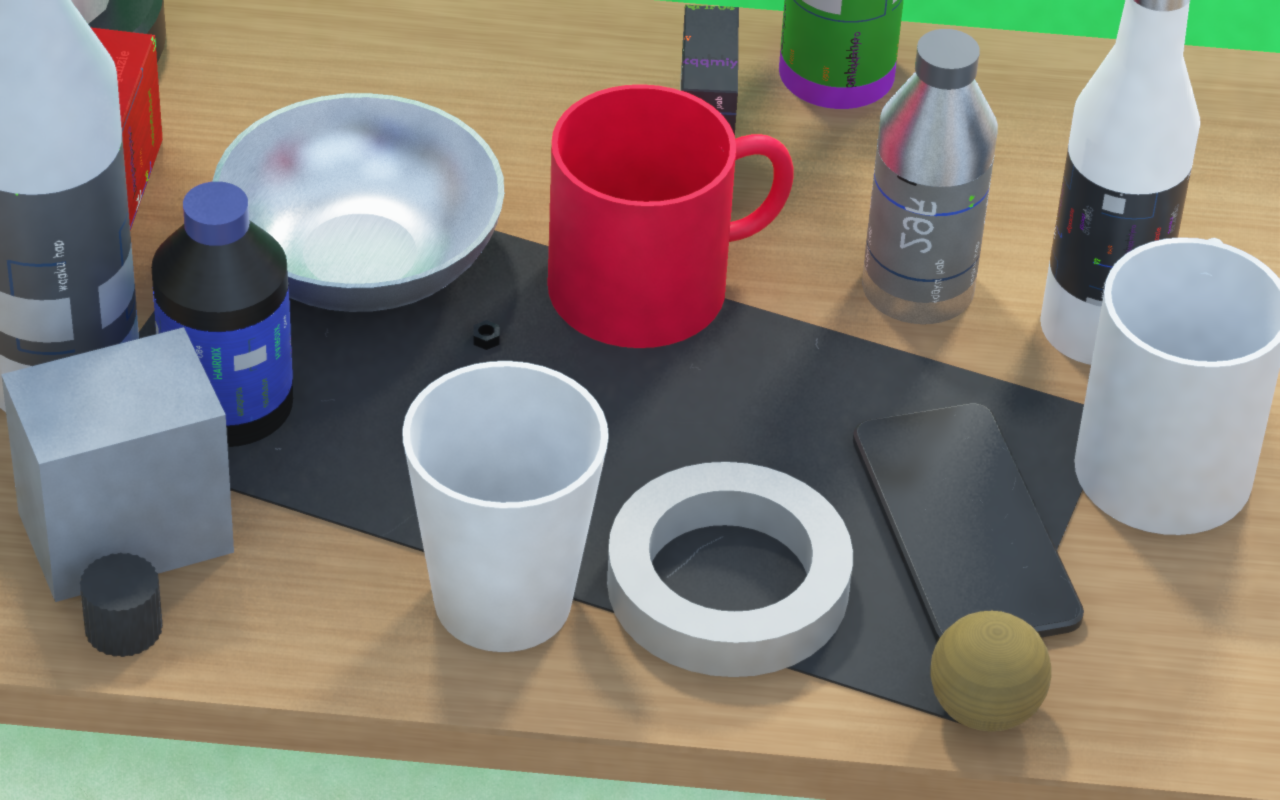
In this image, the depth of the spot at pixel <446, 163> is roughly 6 ft.
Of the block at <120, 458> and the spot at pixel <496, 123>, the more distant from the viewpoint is the spot at pixel <496, 123>.
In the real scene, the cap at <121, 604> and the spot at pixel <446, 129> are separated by 1 ft, point to point.
